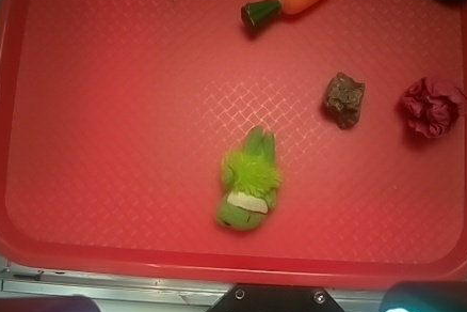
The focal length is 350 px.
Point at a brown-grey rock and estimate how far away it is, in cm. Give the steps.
Location: (343, 98)
Endpoints: (337, 125), (349, 77)
Size in the image = √((349 - 337)² + (125 - 77)²) = 49 px
Physical size ≈ 3.8 cm
Distance = focal length · physical size / size in the image = 350 · 3.8 / 49 = 27.1 cm
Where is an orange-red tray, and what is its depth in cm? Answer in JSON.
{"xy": [124, 52], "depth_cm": 28.8}
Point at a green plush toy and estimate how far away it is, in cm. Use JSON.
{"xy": [248, 182], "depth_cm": 25.2}
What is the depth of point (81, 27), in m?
0.289
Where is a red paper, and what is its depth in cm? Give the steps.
Location: (432, 106)
Endpoints: (410, 127), (453, 84)
Size in the image = √((453 - 410)² + (127 - 84)²) = 61 px
Physical size ≈ 4.3 cm
Distance = focal length · physical size / size in the image = 350 · 4.3 / 61 = 24.7 cm
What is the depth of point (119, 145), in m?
0.283
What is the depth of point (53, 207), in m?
0.280
